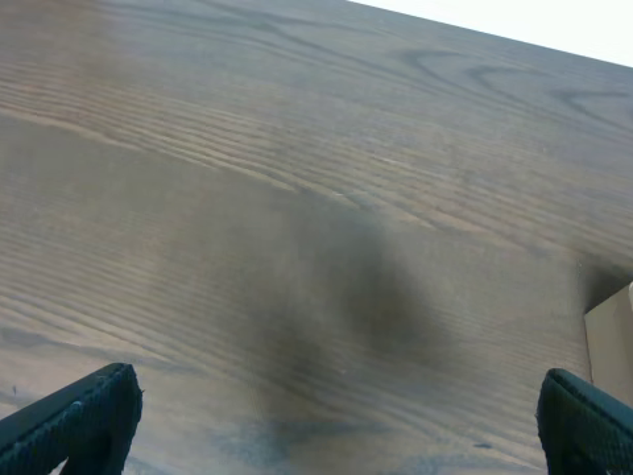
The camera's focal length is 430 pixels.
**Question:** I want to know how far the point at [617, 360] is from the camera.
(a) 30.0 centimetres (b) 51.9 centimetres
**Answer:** (a)

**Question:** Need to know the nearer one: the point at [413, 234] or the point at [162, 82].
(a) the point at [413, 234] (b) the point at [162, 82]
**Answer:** (a)

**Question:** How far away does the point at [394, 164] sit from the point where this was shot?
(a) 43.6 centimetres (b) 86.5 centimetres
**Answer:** (a)

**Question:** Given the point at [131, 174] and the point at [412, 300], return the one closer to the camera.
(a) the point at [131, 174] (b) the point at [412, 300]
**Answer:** (b)

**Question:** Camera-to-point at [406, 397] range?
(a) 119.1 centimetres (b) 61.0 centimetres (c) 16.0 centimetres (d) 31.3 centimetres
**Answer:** (d)

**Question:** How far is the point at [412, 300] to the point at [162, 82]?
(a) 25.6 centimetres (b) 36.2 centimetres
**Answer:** (b)

